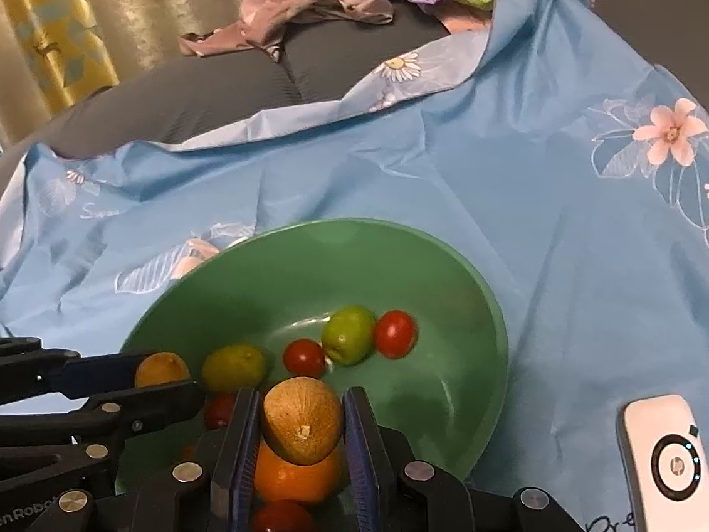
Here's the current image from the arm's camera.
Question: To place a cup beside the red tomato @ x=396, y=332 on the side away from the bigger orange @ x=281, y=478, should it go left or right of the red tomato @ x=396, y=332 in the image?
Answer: right

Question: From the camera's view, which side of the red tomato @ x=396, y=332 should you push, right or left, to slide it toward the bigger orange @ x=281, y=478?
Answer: right

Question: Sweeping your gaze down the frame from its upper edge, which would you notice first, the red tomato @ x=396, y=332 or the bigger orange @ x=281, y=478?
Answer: the red tomato

